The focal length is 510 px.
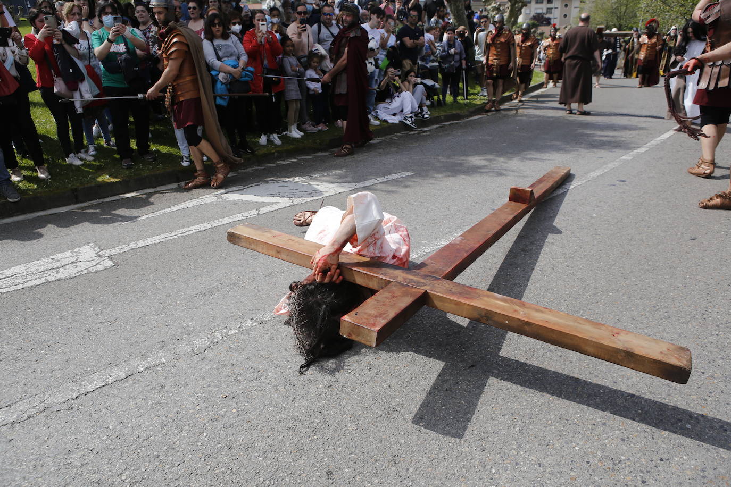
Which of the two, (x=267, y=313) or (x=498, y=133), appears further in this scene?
(x=498, y=133)

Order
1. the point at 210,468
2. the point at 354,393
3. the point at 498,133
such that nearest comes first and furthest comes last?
the point at 210,468, the point at 354,393, the point at 498,133

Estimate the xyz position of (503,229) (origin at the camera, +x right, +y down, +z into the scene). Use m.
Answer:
(0.87, -0.09, 3.22)

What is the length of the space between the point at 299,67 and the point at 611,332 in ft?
23.6

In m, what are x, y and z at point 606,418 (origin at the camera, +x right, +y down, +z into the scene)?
(1.01, 0.74, 2.16)

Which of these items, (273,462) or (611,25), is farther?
(611,25)

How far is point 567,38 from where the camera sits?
1062 cm

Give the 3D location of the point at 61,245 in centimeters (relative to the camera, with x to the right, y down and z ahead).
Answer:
(-252, 2, 426)

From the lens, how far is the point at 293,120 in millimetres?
8242

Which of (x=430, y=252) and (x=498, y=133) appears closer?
(x=430, y=252)

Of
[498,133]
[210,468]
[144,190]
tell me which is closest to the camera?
[210,468]

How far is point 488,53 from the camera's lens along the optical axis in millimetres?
11617

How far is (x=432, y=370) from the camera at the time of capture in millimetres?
2486

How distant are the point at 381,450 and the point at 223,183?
4792 millimetres

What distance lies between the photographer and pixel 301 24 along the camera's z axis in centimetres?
819

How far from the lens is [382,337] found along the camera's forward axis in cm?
191

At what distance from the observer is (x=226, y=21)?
6602mm

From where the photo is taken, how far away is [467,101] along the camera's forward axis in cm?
1277

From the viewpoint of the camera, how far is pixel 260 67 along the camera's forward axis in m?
7.32

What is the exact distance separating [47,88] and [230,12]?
2.86m

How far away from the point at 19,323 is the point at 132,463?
1570mm

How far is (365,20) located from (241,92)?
5.33 metres

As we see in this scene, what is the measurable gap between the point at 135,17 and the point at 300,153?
3393 mm
